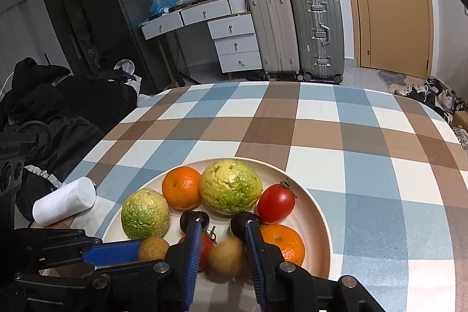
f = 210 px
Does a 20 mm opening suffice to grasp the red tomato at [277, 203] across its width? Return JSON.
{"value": false}

